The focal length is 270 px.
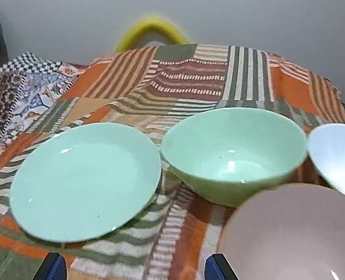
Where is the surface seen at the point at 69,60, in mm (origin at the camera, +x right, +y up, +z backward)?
(-589, 494, -1507)

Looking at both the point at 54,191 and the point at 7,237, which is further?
the point at 54,191

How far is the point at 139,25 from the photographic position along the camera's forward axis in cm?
137.3

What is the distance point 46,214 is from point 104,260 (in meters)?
0.094

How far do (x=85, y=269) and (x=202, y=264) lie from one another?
0.103m

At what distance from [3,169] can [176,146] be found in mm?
267

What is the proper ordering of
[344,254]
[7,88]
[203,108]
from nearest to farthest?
[344,254]
[203,108]
[7,88]

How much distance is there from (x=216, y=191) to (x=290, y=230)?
0.071m

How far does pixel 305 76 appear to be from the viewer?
65.9 centimetres

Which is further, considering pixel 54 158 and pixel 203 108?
pixel 203 108

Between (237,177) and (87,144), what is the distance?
0.201 m

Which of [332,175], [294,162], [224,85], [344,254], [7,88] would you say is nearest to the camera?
[344,254]

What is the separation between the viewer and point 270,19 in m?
1.320

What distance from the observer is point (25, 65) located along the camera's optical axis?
2.716 ft

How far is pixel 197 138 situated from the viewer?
0.308m

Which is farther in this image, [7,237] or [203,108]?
[203,108]

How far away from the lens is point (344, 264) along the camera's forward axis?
6.94 inches

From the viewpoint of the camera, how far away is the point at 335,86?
4.872 ft

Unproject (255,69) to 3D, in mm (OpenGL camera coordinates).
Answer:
(202, 175, -629)

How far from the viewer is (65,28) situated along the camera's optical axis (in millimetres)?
1396

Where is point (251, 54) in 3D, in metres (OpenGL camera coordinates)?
(0.211, 0.232, -0.686)

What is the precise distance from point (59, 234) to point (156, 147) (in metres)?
0.149

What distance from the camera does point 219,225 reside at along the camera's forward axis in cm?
23.3
